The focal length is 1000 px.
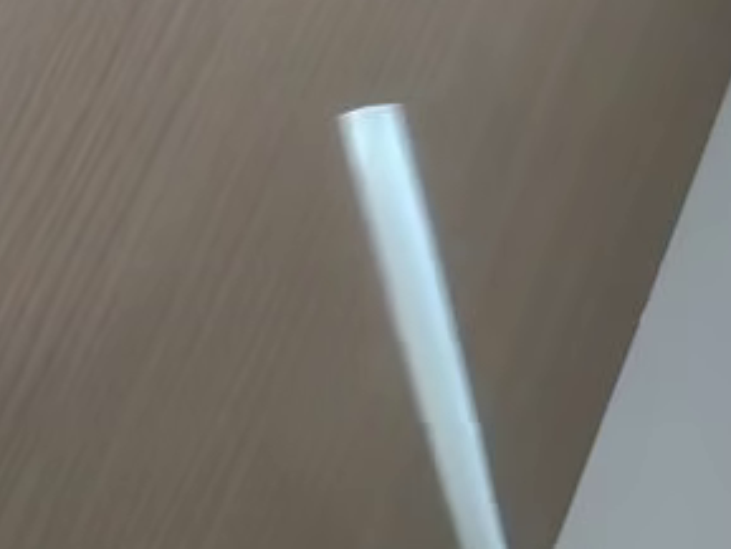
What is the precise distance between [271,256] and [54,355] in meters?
0.12

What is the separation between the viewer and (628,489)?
79.9 centimetres

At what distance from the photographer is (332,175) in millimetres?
469

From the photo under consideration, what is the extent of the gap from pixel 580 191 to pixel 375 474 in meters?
0.26

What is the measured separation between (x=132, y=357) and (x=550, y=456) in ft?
1.47

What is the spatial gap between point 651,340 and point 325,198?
1.522 ft

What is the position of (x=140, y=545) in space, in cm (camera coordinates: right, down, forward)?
(-9.5, 11.4, 41.8)

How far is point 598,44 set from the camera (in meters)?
0.67

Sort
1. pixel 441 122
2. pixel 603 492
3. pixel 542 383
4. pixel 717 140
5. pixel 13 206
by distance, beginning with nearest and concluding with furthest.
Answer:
pixel 13 206 → pixel 441 122 → pixel 542 383 → pixel 603 492 → pixel 717 140

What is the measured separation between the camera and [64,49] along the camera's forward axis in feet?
1.12

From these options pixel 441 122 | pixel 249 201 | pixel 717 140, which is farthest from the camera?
pixel 717 140

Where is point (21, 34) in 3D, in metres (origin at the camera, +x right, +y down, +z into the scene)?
(-0.107, -0.074, 0.330)

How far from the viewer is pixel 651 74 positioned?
0.75 meters

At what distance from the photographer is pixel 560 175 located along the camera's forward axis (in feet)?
2.18

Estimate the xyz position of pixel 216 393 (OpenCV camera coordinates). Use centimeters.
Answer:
(-6.4, 5.2, 43.6)

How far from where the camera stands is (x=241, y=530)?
0.47 metres

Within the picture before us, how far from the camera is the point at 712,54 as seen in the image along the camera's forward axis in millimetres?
846

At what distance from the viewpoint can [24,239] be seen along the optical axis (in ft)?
1.13

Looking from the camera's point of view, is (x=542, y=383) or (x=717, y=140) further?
(x=717, y=140)

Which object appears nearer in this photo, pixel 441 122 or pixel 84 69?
pixel 84 69

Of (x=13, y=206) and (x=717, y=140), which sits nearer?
(x=13, y=206)

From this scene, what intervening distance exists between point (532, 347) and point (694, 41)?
305 millimetres

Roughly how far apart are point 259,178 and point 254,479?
142mm
